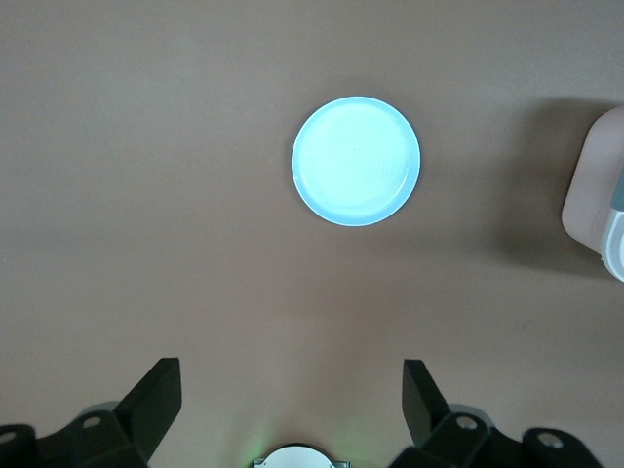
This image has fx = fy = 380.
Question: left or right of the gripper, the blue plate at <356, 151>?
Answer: right

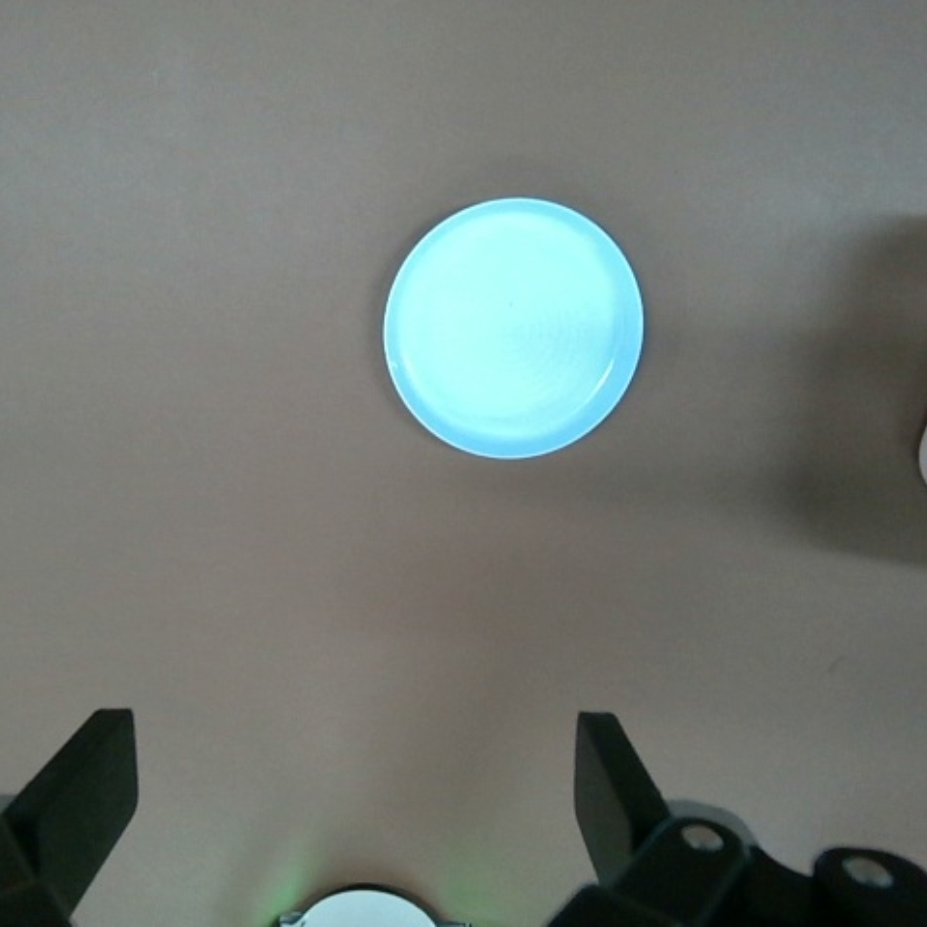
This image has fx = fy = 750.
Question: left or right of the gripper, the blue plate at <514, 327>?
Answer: right

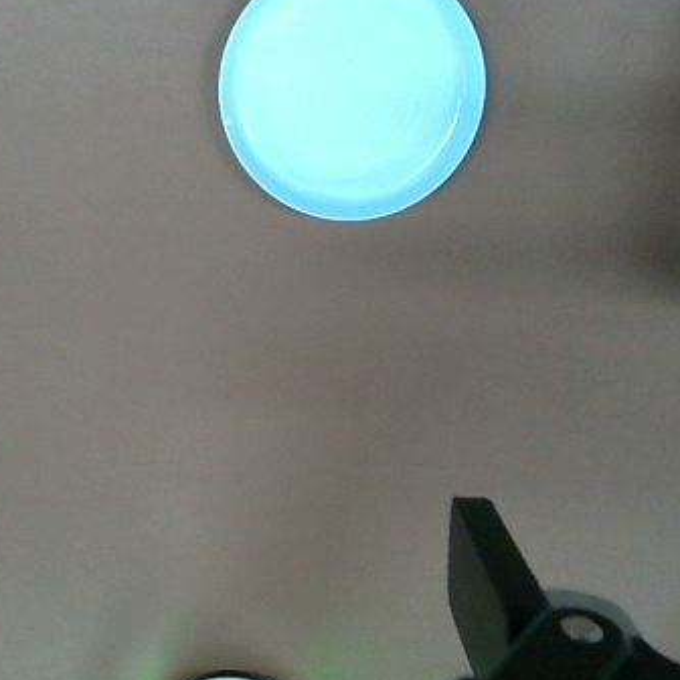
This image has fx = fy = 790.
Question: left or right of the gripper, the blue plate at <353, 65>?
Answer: right

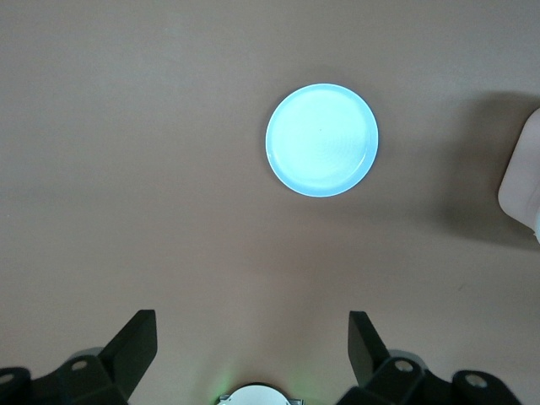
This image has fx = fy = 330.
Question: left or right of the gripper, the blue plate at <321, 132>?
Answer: right

